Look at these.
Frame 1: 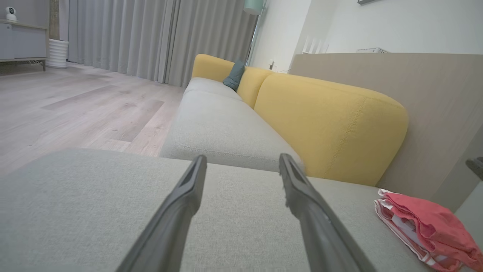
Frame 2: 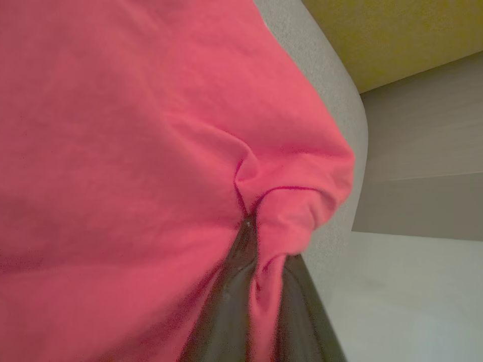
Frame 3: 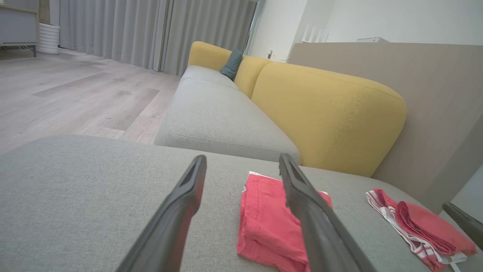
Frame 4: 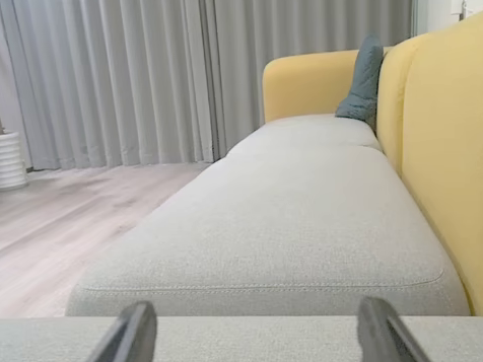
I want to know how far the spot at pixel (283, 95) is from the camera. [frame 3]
About 43.1 inches.
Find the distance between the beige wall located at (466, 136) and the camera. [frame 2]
About 11.8 inches.
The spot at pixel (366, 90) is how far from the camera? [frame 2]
About 17.0 inches.
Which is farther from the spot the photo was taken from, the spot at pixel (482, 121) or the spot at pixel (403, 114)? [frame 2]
The spot at pixel (403, 114).
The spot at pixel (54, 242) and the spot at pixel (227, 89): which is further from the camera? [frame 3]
The spot at pixel (227, 89).
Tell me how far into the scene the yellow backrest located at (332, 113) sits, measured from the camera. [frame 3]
About 27.6 inches.
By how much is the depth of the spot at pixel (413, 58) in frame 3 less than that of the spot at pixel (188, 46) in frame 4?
122.7 inches.
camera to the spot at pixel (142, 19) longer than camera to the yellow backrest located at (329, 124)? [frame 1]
Yes.
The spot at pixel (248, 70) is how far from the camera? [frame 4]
About 150.5 inches.
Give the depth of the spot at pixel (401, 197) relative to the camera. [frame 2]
About 14.1 inches.
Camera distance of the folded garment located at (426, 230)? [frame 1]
About 12.4 inches.
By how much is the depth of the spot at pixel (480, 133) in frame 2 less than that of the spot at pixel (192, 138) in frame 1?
14.3 inches.
